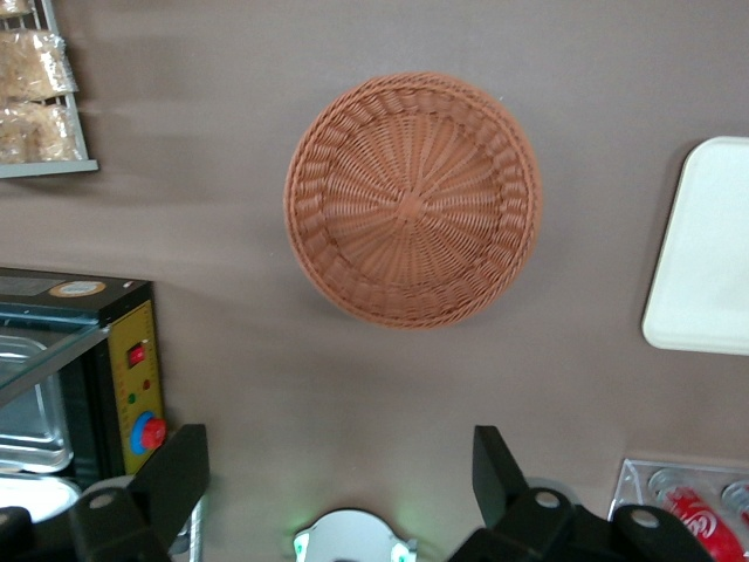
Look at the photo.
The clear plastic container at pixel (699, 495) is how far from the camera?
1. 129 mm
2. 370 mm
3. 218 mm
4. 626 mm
4
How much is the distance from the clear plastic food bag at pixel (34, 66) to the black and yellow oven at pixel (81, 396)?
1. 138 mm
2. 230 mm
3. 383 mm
3
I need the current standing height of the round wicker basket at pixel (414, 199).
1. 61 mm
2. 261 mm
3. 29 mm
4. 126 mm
1
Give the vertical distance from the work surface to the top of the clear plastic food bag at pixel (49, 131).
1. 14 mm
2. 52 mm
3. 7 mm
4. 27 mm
2
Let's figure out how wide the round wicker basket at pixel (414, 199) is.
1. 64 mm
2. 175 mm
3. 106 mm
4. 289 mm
4
